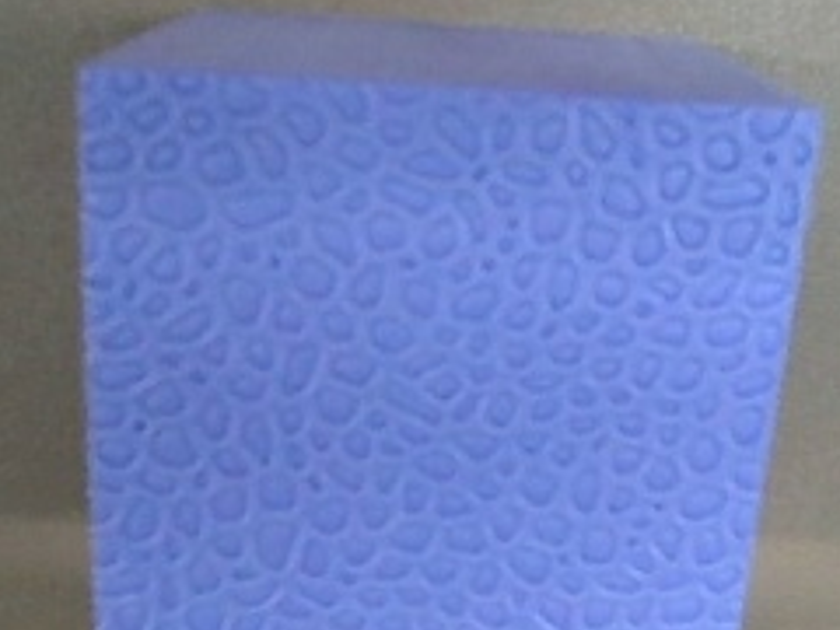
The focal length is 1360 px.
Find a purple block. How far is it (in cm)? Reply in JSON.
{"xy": [435, 295], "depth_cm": 11.0}
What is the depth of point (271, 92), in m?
0.105
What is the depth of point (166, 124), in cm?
10.6
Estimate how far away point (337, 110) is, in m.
0.105
